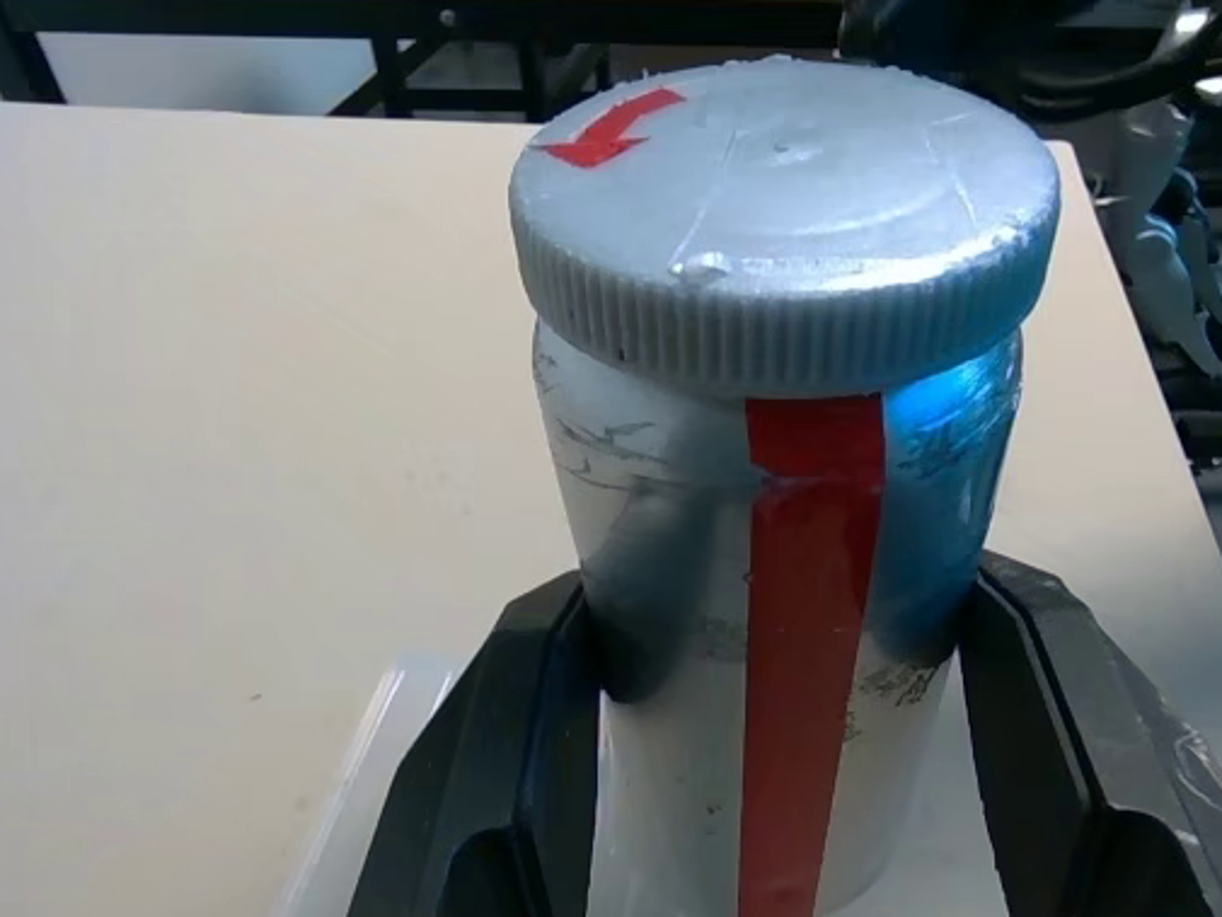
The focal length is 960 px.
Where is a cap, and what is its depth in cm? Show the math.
Pixel: (780, 226)
Edges: (514, 227), (1053, 227)
Span in the image = 1053 − 514 = 539 px
Actual span ≈ 4.5 cm
Depth = focal length × actual span ÷ span in the image = 960 × 4.5 ÷ 539 = 8.0 cm
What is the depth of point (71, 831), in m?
0.248
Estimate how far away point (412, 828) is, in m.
0.083
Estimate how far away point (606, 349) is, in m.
0.080
